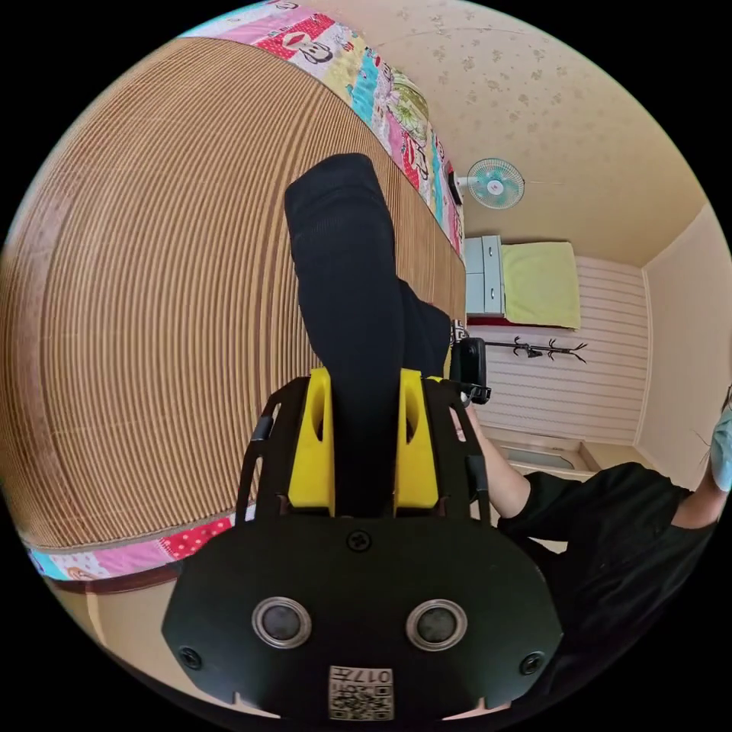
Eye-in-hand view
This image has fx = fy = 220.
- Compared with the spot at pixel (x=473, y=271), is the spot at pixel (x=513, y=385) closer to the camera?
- No
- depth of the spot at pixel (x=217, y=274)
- 18.8 centimeters
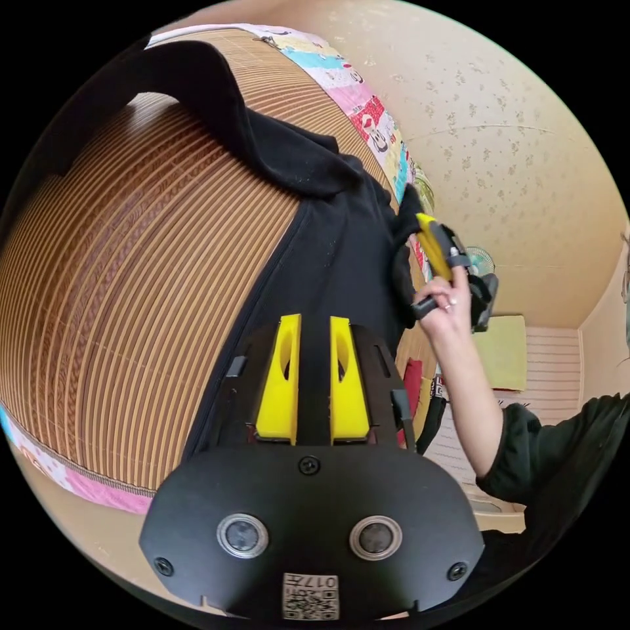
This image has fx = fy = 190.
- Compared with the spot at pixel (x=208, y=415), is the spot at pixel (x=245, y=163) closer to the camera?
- No
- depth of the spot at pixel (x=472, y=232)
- 120.2 centimeters
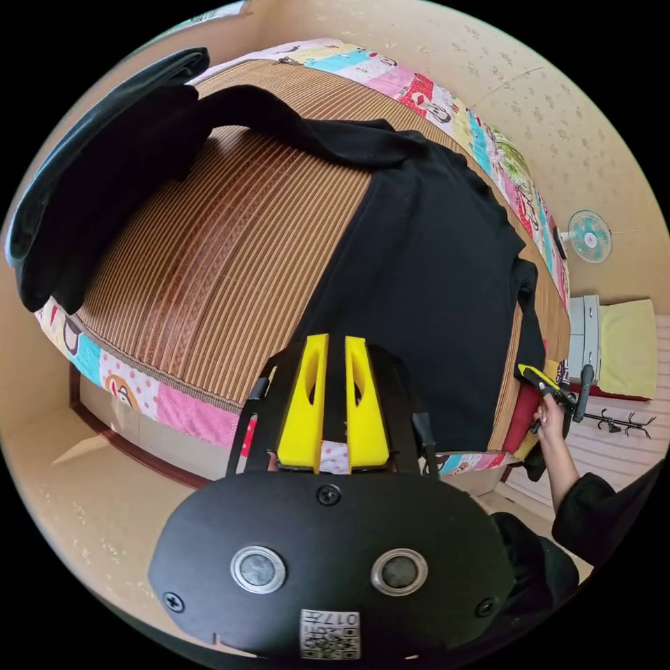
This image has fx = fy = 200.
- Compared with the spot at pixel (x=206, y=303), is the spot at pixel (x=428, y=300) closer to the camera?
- No
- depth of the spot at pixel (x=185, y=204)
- 18.9 centimeters
